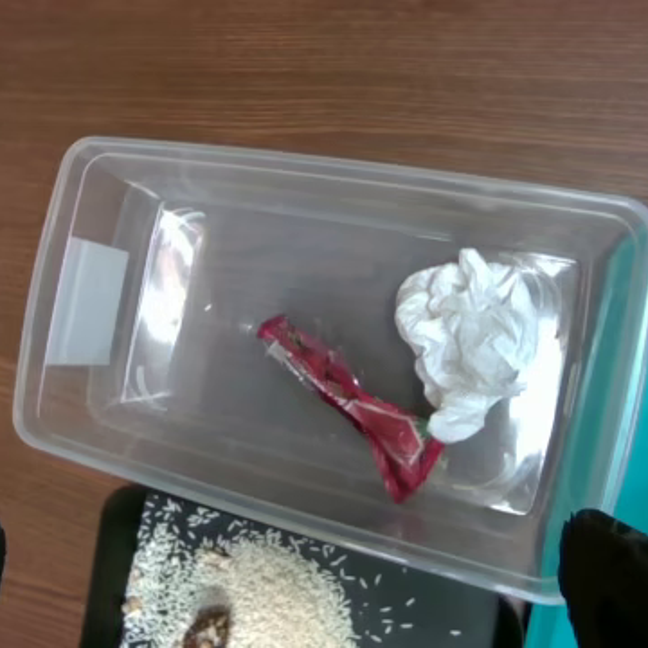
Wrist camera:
sideways move to the red wrapper at 404,449 ... 0.072 m right
forward gap from the fingertips along the tool axis to the red wrapper at 404,449 ... 0.213 m
